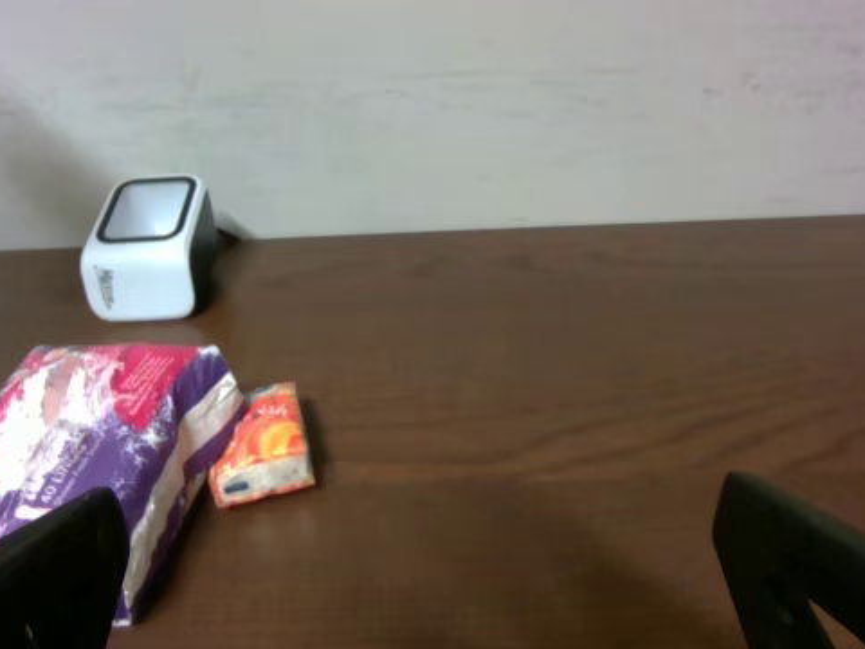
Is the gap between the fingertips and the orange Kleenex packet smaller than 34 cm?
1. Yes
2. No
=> 1.
